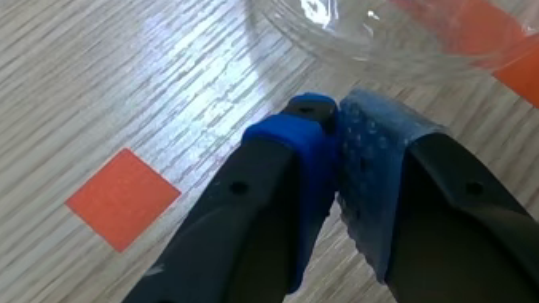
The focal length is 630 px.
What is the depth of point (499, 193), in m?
0.088
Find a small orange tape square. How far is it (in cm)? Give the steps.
Pixel: (126, 195)
Edge pixels: (93, 228), (151, 169)
Apparent size = √((151 − 93)² + (228 − 169)²) = 83 px
Physical size ≈ 1.9 cm
Depth = focal length × physical size / apparent size = 630 × 1.9 / 83 = 14.4 cm
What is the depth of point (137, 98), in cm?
16.6
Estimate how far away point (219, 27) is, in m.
0.176
